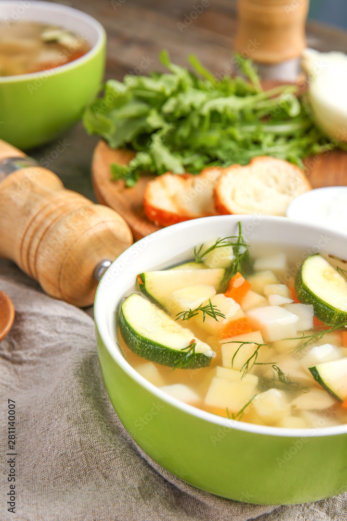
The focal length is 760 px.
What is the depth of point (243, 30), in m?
0.66
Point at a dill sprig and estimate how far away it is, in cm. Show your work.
Pixel: (238, 260)
Opposite edges: (224, 292), (240, 222)
Size in pixels = √((240 − 224)² + (292 − 222)²) = 72 px
Physical size ≈ 3.8 cm
Distance from the camera = focal length × physical size / size in pixels = 760 × 3.8 / 72 = 40.1 cm
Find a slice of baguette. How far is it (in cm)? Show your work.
Pixel: (259, 187)
Opposite edges: (214, 195), (306, 178)
Size in pixels = √((306 − 214)² + (195 − 178)²) = 94 px
Physical size ≈ 6.4 cm
Distance from the camera = focal length × physical size / size in pixels = 760 × 6.4 / 94 = 51.7 cm
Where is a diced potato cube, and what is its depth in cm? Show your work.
Pixel: (229, 393)
Opposite edges: (206, 395), (255, 391)
Size in pixels = √((255 − 206)² + (395 − 391)²) = 49 px
Physical size ≈ 2.2 cm
Distance from the camera = focal length × physical size / size in pixels = 760 × 2.2 / 49 = 34.1 cm
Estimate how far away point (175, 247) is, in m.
0.40
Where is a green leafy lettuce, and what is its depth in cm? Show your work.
Pixel: (202, 121)
Opposite edges: (83, 117), (333, 144)
Size in pixels = √((333 − 83)² + (144 − 117)²) = 251 px
Physical size ≈ 18.7 cm
Distance from the camera = focal length × physical size / size in pixels = 760 × 18.7 / 251 = 56.6 cm
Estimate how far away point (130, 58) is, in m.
0.73
